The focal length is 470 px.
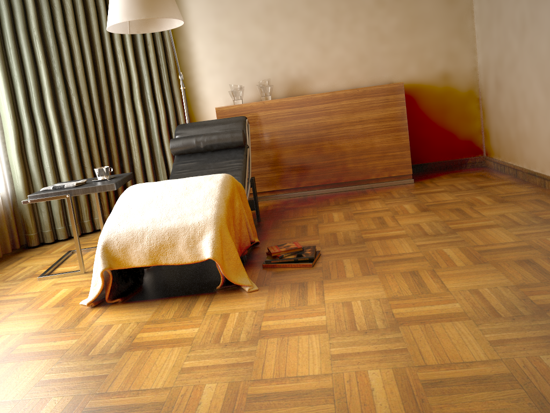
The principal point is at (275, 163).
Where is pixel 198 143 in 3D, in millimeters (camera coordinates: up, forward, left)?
(148, 3529, 569)

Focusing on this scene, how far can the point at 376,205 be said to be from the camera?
3.61 m

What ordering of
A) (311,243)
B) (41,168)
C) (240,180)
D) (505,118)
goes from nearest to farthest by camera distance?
(311,243) < (240,180) < (41,168) < (505,118)

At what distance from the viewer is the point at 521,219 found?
9.15 feet

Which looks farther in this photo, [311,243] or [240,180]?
[240,180]

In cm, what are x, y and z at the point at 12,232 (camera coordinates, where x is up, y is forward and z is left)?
(-52, 357, 197)

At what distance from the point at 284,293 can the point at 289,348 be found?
50 centimetres

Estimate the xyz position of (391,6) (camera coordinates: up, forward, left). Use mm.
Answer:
(1474, 4457, -1093)

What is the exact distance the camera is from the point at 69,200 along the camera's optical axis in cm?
282

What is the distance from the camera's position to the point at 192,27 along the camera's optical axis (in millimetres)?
4605

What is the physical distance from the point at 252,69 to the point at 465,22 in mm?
2056

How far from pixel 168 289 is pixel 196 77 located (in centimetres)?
271

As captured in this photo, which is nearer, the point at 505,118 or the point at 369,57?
the point at 505,118

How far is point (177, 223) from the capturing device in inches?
89.3

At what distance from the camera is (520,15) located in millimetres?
3511

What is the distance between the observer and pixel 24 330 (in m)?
2.15

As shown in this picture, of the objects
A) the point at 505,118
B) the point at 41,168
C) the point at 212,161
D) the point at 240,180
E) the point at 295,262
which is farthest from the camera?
the point at 505,118

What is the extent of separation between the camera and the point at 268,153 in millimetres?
4280

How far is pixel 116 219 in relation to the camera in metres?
2.36

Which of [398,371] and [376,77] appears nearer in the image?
[398,371]

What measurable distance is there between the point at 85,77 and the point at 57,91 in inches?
10.3

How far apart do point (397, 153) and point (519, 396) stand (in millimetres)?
3041

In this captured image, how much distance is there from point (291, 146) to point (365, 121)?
685 mm
